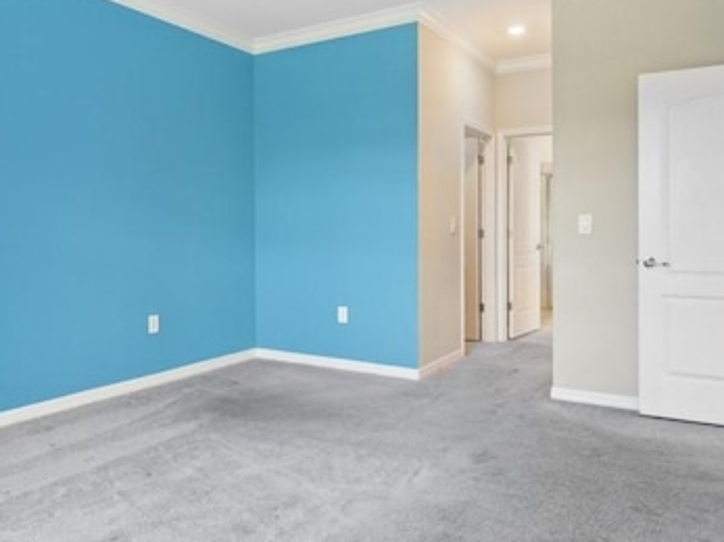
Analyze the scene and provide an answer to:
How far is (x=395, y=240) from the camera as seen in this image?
457 centimetres

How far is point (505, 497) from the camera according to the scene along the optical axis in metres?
2.54

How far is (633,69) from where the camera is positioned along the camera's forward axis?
3.65 m

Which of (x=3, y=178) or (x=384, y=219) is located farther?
(x=384, y=219)

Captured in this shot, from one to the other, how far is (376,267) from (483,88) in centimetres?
226

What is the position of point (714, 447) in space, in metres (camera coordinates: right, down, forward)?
(1.83, 0.91, 3.12)

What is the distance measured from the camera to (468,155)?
5.89 metres

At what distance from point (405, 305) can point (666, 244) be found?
6.11ft

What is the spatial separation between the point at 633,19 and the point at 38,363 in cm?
427

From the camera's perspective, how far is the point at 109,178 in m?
3.94

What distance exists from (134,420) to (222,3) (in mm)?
2974

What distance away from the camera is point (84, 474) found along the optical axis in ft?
9.14

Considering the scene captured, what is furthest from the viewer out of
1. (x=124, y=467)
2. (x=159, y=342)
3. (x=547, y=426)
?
(x=159, y=342)

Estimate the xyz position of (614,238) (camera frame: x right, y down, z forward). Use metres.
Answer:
(1.63, -0.22, 3.78)

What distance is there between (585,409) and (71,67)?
3918mm

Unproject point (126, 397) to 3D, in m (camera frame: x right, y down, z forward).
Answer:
(-1.60, 0.84, 4.03)

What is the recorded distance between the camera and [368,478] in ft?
8.98

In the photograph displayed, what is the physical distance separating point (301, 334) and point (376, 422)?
1657 mm

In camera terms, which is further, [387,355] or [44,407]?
[387,355]

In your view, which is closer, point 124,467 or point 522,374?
point 124,467

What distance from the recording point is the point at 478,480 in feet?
8.91

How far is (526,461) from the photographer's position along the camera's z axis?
294cm

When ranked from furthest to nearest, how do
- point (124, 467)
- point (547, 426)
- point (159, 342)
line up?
point (159, 342) → point (547, 426) → point (124, 467)
